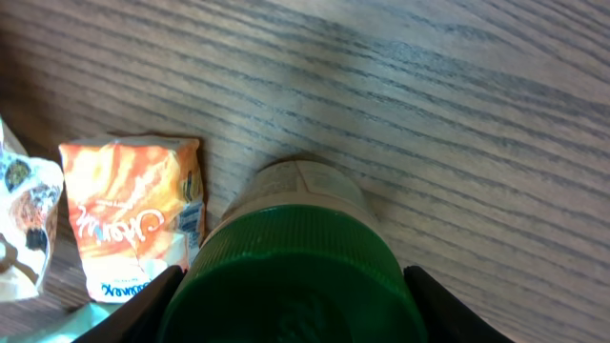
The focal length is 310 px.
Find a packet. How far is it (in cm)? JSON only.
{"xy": [134, 187], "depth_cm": 12.4}
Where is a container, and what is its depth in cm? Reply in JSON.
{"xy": [293, 279], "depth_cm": 6.5}
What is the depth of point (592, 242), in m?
0.15
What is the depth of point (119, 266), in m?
0.13
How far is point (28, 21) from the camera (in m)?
0.14
